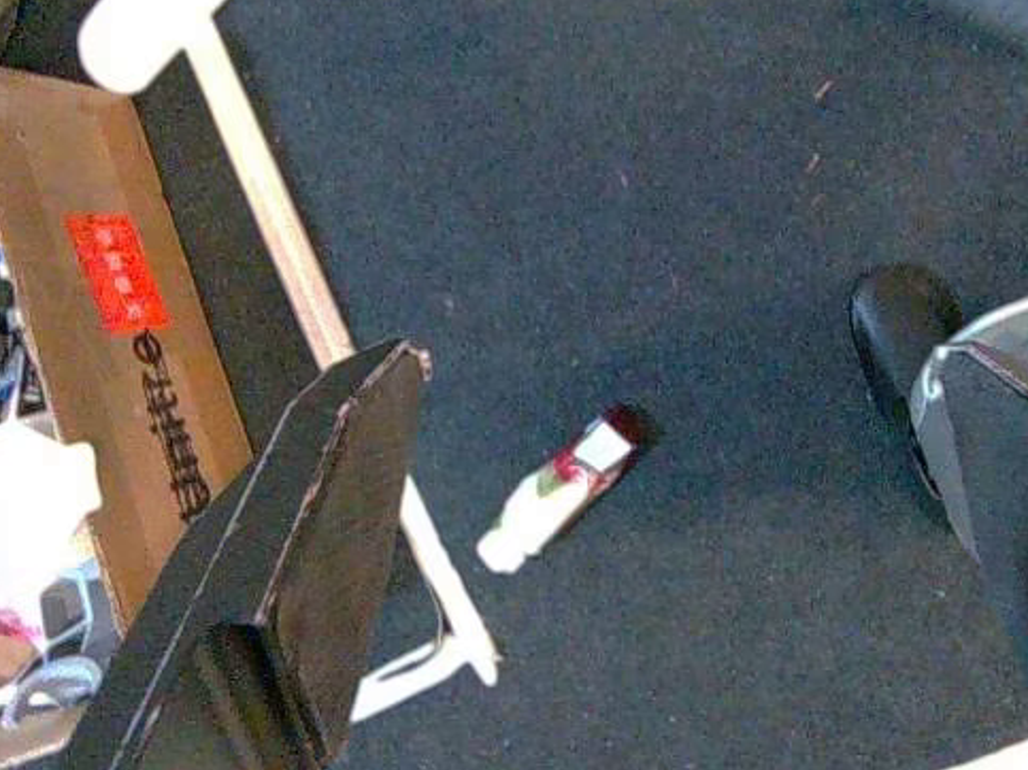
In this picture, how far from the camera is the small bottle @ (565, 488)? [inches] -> 25.3
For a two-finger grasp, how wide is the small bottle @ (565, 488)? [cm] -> 4.4
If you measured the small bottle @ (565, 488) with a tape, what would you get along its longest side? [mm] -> 164
